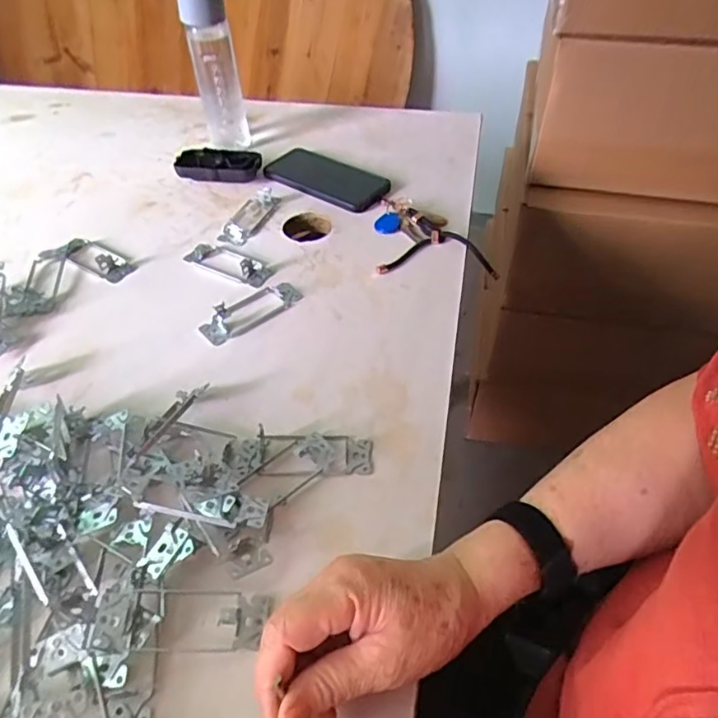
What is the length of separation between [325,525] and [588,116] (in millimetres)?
618

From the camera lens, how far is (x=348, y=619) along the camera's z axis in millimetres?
309

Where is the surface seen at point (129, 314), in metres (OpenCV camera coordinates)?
(-0.233, -0.045, 0.578)

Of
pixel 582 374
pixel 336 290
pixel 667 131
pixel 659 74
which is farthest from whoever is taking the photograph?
pixel 582 374

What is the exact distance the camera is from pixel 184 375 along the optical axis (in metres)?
0.523

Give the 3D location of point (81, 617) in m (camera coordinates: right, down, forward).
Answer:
(-0.175, 0.163, 0.361)

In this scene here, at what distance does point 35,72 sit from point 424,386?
5.031ft

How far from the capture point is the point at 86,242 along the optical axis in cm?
65.6

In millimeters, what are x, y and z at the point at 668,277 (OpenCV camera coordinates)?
(477, -125, 865)

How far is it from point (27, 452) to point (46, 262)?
274 mm

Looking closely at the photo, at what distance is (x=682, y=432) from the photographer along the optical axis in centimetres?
35.0

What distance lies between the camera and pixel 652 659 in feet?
0.794

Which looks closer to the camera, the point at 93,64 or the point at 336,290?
the point at 336,290

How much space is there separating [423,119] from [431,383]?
0.462 metres

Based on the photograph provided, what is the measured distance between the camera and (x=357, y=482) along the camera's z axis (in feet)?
1.446

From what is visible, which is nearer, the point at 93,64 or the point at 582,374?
the point at 582,374

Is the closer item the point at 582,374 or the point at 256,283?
the point at 256,283

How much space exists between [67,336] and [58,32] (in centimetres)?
124.3

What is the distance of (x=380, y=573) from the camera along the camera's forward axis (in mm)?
324

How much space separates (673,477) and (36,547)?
1.395 feet

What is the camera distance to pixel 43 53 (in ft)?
4.733

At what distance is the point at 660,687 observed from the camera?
23.3cm

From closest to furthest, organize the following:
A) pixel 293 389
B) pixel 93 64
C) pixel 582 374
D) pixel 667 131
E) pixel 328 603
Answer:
pixel 328 603, pixel 293 389, pixel 667 131, pixel 582 374, pixel 93 64
